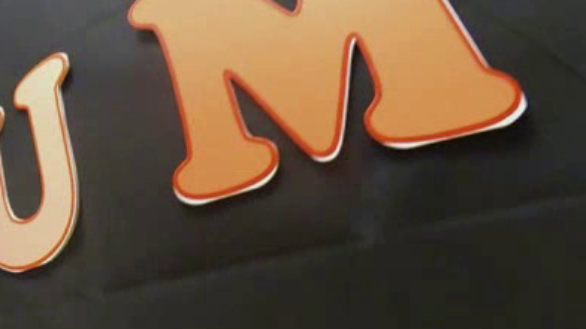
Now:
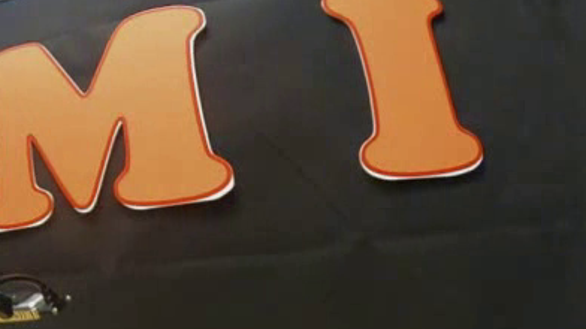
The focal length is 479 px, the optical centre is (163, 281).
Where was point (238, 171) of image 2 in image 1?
[525, 87]
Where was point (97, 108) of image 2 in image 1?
[316, 26]
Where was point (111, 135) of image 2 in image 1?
[345, 56]
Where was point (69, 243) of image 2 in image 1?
[303, 207]
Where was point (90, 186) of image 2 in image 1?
[330, 124]
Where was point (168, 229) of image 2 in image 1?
[442, 174]
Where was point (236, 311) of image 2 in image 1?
[554, 281]
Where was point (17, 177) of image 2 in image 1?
[218, 127]
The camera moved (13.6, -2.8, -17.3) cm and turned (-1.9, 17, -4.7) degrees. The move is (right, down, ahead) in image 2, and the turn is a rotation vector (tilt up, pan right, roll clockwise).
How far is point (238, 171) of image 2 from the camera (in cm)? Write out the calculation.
Match in image 1: (525, 87)
Lens distortion: too large to triangulate
Depth ≈ 53.1 cm
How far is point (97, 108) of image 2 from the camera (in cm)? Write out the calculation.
Match in image 1: (316, 26)
Lens distortion: too large to triangulate
Depth ≈ 57.5 cm
